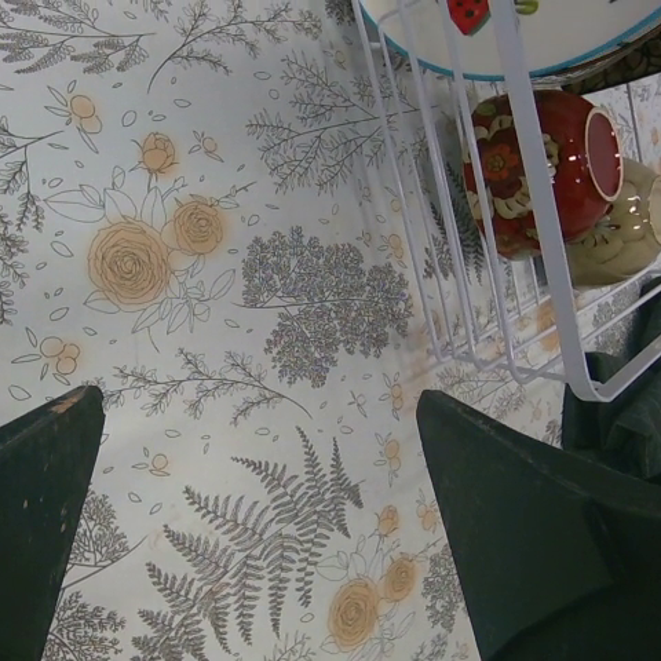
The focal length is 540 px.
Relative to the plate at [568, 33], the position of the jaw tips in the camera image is lower.
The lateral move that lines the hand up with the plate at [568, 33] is 17 centimeters right.
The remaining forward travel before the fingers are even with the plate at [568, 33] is 24 centimeters.
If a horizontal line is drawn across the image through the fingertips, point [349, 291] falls above it.
